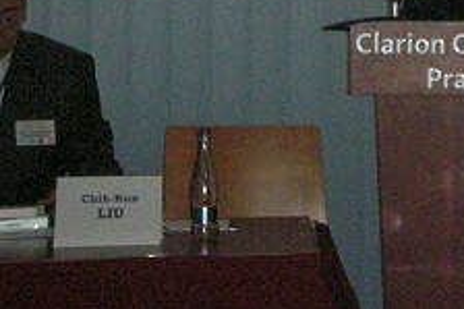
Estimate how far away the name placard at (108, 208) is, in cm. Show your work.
Edges: (55, 213), (162, 211)
Physical size ~ 21.3 cm
Size in the image = sqrt((162 - 55)**2 + (213 - 211)**2) = 107 px
Focal length ~ 3150 px
Distance from the camera = focal length * physical size / size in the image = 3150 * 21.3 / 107 = 627.1 cm
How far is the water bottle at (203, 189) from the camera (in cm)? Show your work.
Edges: (204, 127), (203, 237)
Physical size ~ 21.9 cm
Size in the image = sqrt((204 - 203)**2 + (237 - 127)**2) = 110 px
Distance from the camera = focal length * physical size / size in the image = 3150 * 21.9 / 110 = 627.1 cm
